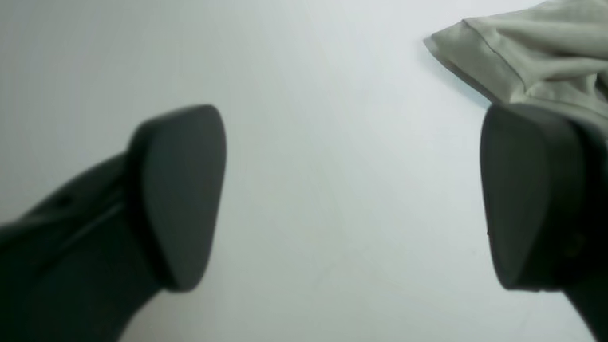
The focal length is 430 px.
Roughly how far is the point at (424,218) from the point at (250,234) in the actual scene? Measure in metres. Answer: 0.088
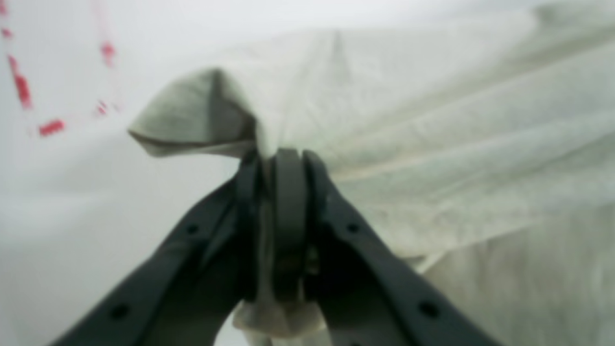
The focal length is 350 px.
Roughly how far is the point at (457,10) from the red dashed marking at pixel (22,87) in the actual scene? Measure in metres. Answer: 0.287
